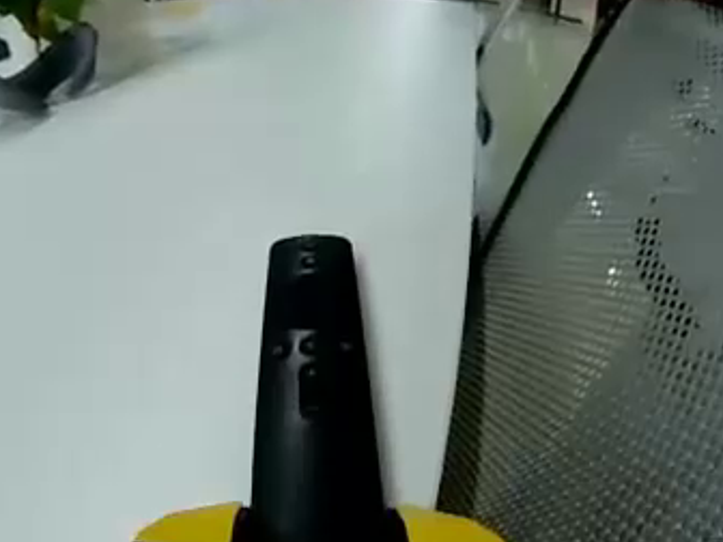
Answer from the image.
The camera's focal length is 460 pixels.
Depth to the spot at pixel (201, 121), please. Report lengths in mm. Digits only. 355
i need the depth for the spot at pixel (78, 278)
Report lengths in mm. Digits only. 202
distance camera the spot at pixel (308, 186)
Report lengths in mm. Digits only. 275
